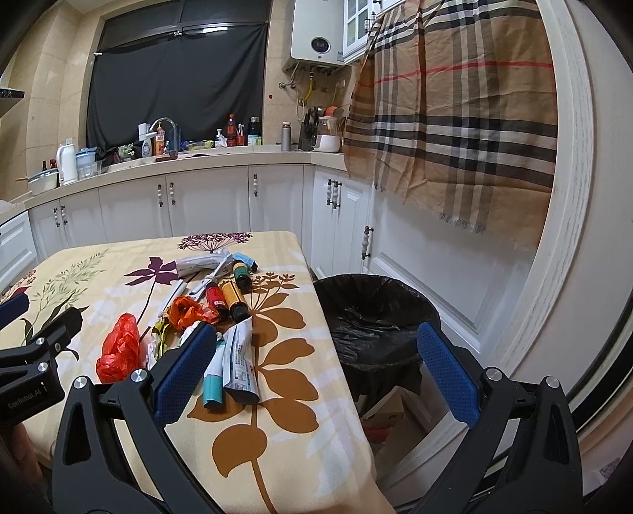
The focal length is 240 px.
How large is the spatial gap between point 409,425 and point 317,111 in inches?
71.10

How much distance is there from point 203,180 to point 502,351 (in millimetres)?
1300

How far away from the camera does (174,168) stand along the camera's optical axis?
3.325 feet

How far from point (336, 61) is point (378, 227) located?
1.30 meters

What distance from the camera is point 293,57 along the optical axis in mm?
1168

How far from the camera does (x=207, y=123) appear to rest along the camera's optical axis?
4.861 ft

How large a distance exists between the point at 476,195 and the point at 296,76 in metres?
1.71

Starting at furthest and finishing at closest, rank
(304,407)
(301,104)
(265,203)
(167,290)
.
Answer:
(301,104) > (265,203) > (167,290) > (304,407)

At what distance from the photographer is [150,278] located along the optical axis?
0.36m

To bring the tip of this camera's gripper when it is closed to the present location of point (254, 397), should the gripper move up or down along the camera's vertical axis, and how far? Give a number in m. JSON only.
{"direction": "down", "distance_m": 0.083}

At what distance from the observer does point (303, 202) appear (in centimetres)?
135.0

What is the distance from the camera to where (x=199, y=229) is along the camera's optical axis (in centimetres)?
121.1

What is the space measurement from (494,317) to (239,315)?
18.35 inches

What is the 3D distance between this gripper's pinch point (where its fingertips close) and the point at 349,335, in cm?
40.8

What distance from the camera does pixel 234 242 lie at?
1.661ft

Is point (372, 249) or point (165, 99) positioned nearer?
point (372, 249)

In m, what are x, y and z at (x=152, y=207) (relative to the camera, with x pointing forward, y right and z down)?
(1.062, -0.873, -0.252)

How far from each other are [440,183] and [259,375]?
0.46 m

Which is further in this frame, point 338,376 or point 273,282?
point 273,282

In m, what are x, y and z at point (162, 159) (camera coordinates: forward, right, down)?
(1.058, -0.842, -0.519)

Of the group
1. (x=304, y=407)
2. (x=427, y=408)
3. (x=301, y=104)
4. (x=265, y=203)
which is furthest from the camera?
(x=301, y=104)

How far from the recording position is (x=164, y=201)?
3.532 feet

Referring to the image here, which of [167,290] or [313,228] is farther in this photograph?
[313,228]

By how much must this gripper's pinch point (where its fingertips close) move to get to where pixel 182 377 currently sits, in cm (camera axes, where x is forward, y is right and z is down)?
(-5.3, -5.4, 1.2)

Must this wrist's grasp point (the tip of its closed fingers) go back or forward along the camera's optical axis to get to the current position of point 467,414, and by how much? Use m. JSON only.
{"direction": "back", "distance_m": 0.070}

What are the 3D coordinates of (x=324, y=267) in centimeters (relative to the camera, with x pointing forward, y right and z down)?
(130.2, 3.6, 6.6)

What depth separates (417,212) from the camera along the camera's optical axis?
58.9cm
